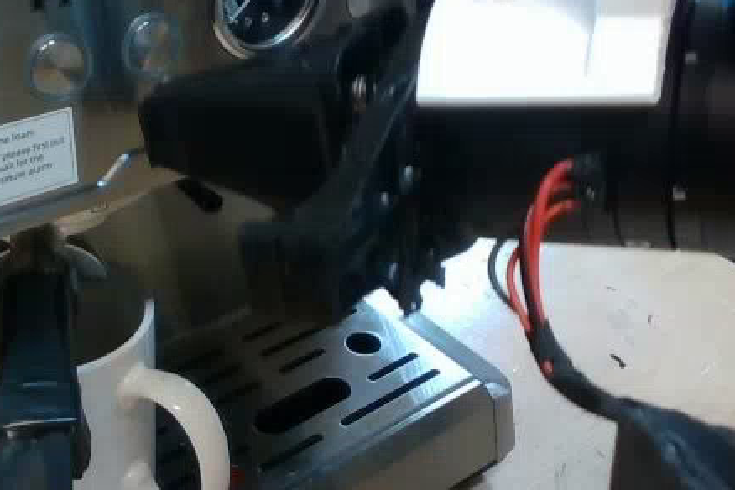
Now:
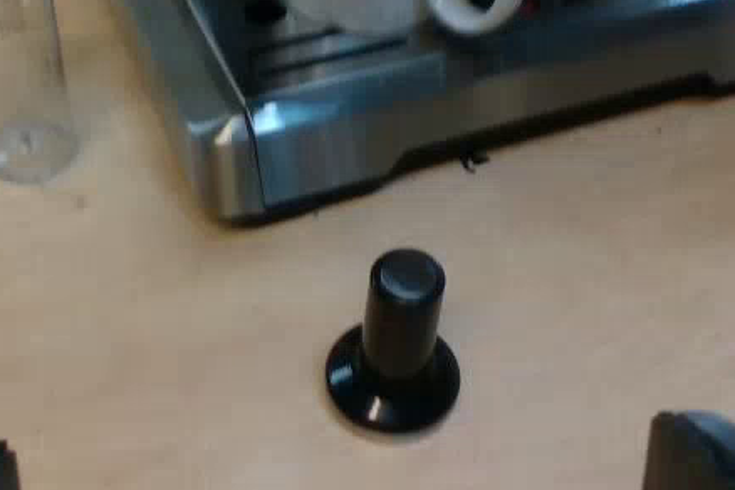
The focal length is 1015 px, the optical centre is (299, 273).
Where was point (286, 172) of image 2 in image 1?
out of view
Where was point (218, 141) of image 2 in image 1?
out of view
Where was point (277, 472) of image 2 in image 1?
out of view
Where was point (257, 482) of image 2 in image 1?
out of view
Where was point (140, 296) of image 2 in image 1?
out of view
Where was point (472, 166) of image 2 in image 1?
out of view
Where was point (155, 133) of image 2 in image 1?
out of view
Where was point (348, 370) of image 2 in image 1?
out of view
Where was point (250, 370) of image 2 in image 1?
out of view
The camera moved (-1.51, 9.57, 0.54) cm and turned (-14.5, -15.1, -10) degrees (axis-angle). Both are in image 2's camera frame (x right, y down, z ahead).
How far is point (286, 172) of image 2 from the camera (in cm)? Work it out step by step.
Same point in image 1: out of view, so can't triangulate
Depth ~ 40.8 cm
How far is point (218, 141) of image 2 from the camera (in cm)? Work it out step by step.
Same point in image 1: out of view, so can't triangulate
Depth ~ 39.3 cm
